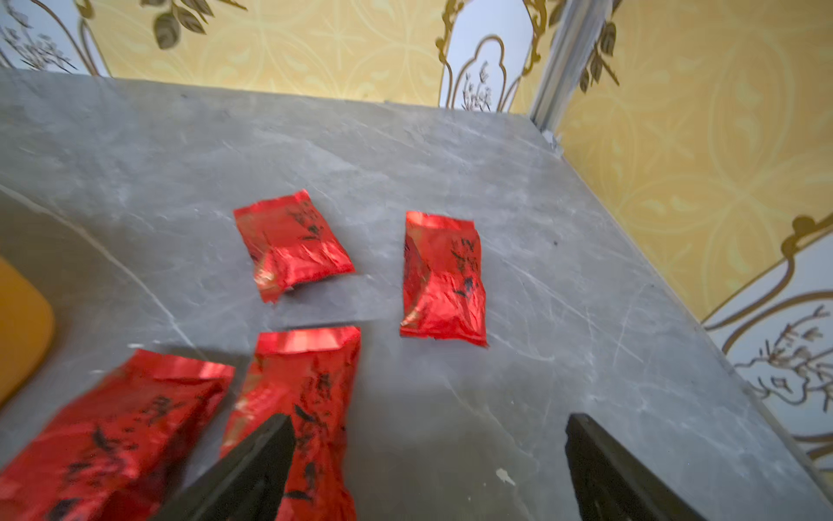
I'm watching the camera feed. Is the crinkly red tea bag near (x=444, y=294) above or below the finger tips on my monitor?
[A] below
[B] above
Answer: [B]
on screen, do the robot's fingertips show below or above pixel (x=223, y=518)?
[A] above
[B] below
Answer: [A]
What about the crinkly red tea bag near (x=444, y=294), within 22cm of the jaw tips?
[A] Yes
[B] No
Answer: [A]
